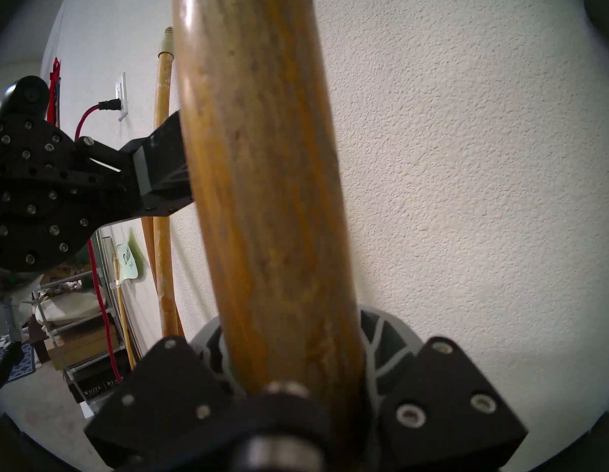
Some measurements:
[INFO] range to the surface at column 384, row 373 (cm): 7
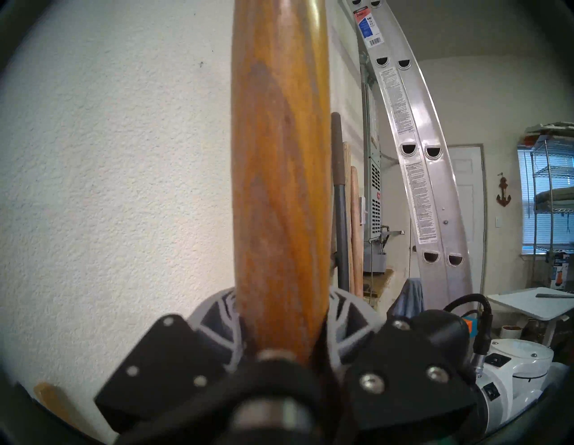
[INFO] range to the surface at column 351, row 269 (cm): 62
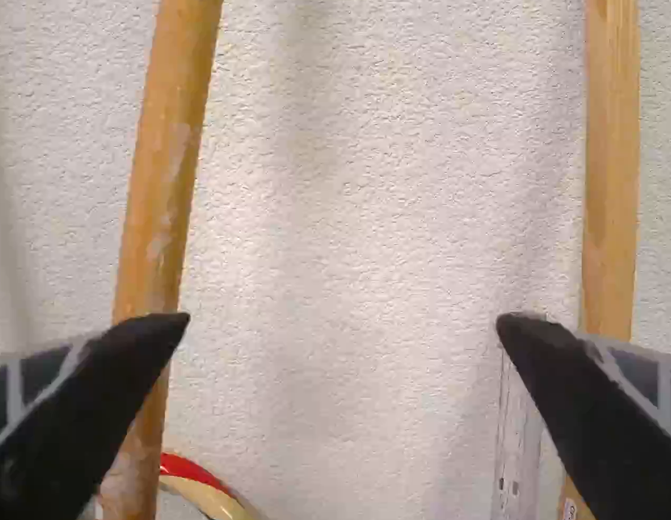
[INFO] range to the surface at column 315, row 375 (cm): 33
